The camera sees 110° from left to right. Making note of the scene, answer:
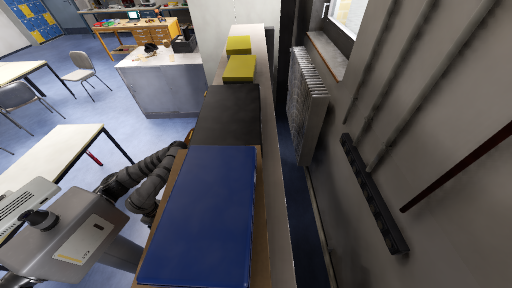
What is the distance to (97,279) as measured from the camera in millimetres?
1671

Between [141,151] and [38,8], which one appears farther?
[38,8]

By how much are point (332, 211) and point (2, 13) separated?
1091.4 centimetres

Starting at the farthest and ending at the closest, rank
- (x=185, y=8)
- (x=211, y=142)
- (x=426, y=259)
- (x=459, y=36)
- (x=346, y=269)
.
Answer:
1. (x=185, y=8)
2. (x=346, y=269)
3. (x=426, y=259)
4. (x=459, y=36)
5. (x=211, y=142)

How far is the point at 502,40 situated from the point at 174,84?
3099 mm

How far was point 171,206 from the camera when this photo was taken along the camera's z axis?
28.3cm

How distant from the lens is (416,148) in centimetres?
72.4

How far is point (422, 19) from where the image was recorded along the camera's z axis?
0.658 m

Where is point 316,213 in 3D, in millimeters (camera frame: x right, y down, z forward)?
(618, 710, 1845)

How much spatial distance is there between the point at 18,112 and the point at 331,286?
607.1 centimetres

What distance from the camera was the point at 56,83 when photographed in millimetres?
4440

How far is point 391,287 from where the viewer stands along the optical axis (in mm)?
890

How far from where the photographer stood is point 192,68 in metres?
2.635

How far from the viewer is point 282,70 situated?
3.050 m

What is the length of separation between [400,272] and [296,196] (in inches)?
53.02

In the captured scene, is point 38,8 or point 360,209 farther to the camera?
point 38,8

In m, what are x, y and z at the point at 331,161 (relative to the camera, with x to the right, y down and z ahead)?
(0.668, 0.155, 1.598)

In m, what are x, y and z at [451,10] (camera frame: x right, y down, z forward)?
(0.627, -0.428, 0.579)

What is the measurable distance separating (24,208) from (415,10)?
1568mm

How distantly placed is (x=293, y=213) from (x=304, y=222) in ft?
0.473

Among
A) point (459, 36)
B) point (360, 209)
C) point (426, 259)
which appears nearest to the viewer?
point (459, 36)

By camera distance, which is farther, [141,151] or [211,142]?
[141,151]

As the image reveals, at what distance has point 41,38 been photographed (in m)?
6.567
